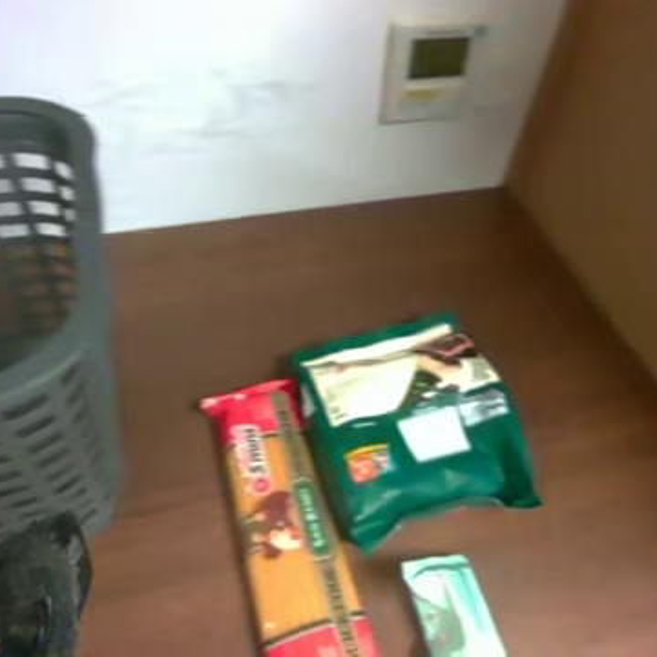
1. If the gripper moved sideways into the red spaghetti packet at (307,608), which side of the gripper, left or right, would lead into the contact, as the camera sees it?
left
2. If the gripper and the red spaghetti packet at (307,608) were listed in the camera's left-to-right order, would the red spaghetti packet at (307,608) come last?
no
